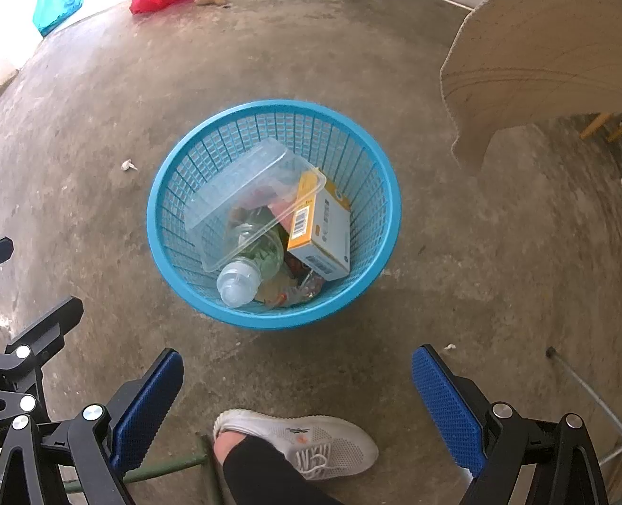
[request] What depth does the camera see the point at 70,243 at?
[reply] Looks like 46.4 cm.
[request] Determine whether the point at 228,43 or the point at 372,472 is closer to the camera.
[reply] The point at 372,472 is closer to the camera.
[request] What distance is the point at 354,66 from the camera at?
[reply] Estimated at 62.0 cm.
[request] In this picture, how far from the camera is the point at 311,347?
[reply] It's roughly 43.3 cm from the lens.
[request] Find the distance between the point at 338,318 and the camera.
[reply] The camera is 44.7 cm from the point at 338,318.
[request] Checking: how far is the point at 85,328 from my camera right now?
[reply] It's 41.7 cm away.
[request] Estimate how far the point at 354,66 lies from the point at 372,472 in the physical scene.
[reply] Roughly 86.4 cm.
